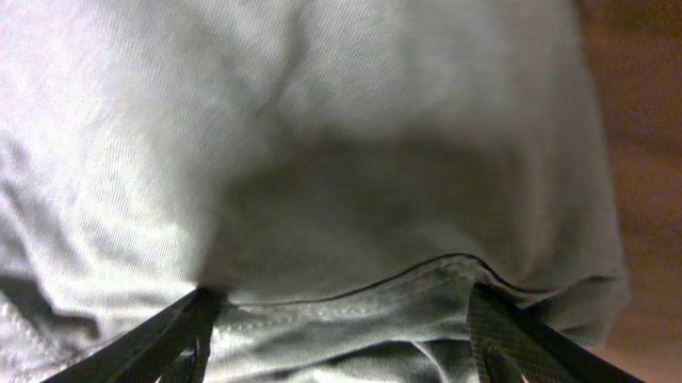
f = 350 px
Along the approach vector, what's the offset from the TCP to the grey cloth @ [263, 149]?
The grey cloth @ [263, 149]: 1.8 centimetres.
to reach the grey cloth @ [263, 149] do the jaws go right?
nope
